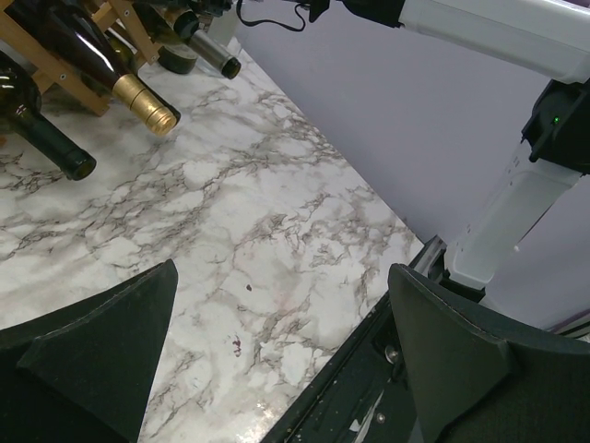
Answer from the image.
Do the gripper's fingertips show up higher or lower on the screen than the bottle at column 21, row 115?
lower
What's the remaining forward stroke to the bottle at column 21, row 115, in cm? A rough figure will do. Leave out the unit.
22
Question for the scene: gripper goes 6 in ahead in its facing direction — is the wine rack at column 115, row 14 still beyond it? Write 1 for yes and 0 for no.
1
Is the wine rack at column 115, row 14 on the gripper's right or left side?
left
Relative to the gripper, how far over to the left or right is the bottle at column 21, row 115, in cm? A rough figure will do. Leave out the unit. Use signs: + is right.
-26
